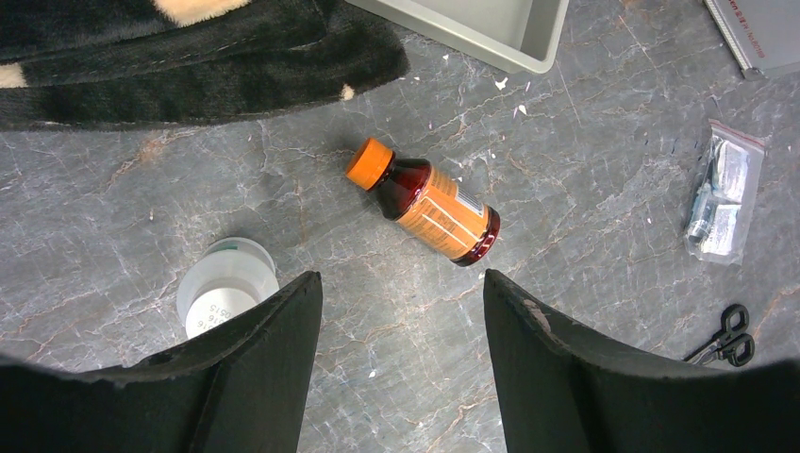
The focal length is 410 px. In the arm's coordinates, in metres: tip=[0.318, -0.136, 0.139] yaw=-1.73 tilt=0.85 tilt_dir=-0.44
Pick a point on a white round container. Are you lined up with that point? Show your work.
White round container: pixel (228, 282)
Going straight down, the gripper lands at: (343, 242)
Offset right in the picture ≈ -0.062 m
Offset up in the picture ≈ -0.005 m
Picture right, in the arm's axes = (cos(yaw), sin(yaw)) = (cos(-1.73), sin(-1.73)) = (-0.159, -0.987)
Picture up, in the arm's axes = (-sin(yaw), cos(yaw)) = (0.987, -0.159)
Move = offset right × picture right + offset up × picture up = -0.062 × (-0.159, -0.987) + (-0.005) × (0.987, -0.159) = (0.005, 0.062) m
Goal = tip + move = (0.318, -0.136) + (0.005, 0.062) = (0.323, -0.074) m
Distance to move = √(0.005² + 0.062²) = 0.062 m
Lined up (within 0.02 m)? 0.062 ≥ 0.02, so no
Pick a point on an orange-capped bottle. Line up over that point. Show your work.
Orange-capped bottle: pixel (424, 200)
Going straight down, the gripper lands at: (343, 242)
Offset right in the picture ≈ 0.041 m
Offset up in the picture ≈ 0.027 m
Picture right, in the arm's axes = (cos(yaw), sin(yaw)) = (cos(-1.73), sin(-1.73)) = (-0.159, -0.987)
Picture up, in the arm's axes = (-sin(yaw), cos(yaw)) = (0.987, -0.159)
Move = offset right × picture right + offset up × picture up = 0.041 × (-0.159, -0.987) + 0.027 × (0.987, -0.159) = (0.020, -0.045) m
Goal = tip + move = (0.318, -0.136) + (0.020, -0.045) = (0.338, -0.181) m
Distance to move = √(0.020² + (-0.045)²) = 0.049 m
Lined up before moving (within 0.02 m)? 0.049 ≥ 0.02, so no
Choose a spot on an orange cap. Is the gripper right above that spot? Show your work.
Orange cap: pixel (371, 160)
Going straight down, the gripper lands at: (343, 242)
Offset right in the picture ≈ 0.011 m
Offset up in the picture ≈ 0.050 m
Picture right, in the arm's axes = (cos(yaw), sin(yaw)) = (cos(-1.73), sin(-1.73)) = (-0.159, -0.987)
Picture up, in the arm's axes = (-sin(yaw), cos(yaw)) = (0.987, -0.159)
Move = offset right × picture right + offset up × picture up = 0.011 × (-0.159, -0.987) + 0.050 × (0.987, -0.159) = (0.048, -0.019) m
Goal = tip + move = (0.318, -0.136) + (0.048, -0.019) = (0.366, -0.155) m
Distance to move = √(0.048² + (-0.019)²) = 0.052 m
Lined up (within 0.02 m)? 0.052 ≥ 0.02, so no
